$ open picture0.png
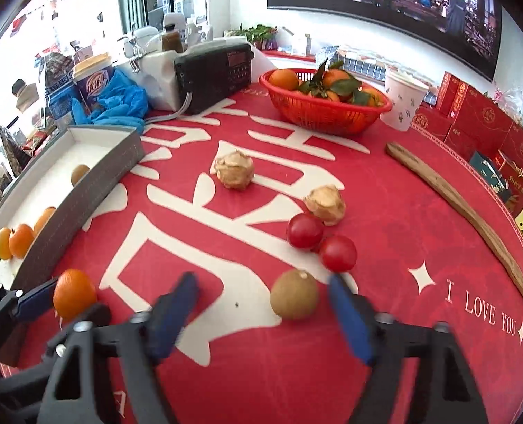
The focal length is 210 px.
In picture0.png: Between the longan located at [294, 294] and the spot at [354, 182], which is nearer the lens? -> the longan located at [294, 294]
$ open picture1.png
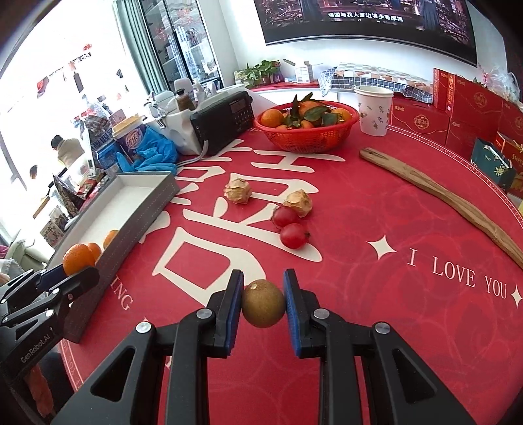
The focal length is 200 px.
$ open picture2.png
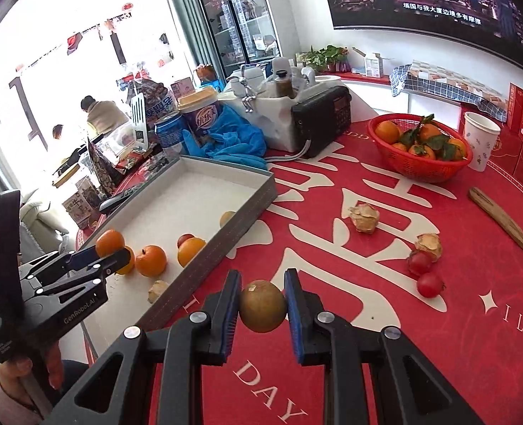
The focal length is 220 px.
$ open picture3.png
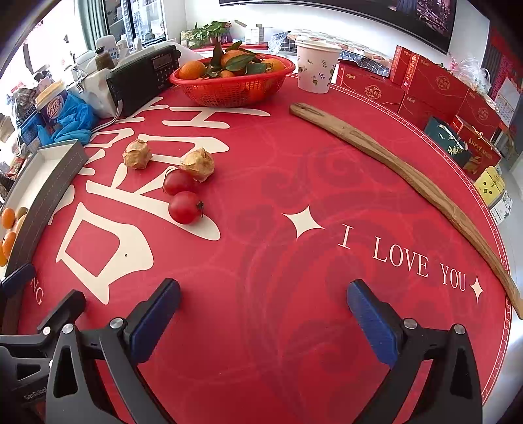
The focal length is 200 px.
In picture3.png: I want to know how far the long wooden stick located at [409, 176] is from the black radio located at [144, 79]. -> 0.396 metres
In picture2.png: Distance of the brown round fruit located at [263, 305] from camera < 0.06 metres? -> no
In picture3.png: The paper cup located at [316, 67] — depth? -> 0.221 metres
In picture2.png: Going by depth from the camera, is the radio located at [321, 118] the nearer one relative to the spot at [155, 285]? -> no
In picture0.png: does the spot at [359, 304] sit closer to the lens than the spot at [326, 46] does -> yes
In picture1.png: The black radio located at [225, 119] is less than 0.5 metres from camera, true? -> yes
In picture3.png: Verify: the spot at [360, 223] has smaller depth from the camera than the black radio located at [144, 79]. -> yes
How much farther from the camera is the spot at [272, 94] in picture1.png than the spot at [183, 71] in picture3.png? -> 1.301 metres
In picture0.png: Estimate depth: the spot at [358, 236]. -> 0.142 metres
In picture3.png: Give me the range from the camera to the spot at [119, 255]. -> 0.121 metres
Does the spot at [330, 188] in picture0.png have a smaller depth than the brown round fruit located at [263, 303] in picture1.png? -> no
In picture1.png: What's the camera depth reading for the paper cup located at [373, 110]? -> 0.261 metres
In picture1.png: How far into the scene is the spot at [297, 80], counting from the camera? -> 1.394 metres
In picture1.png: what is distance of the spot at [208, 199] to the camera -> 0.262 metres
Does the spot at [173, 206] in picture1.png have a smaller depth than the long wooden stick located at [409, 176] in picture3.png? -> no
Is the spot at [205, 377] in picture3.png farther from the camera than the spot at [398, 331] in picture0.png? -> yes
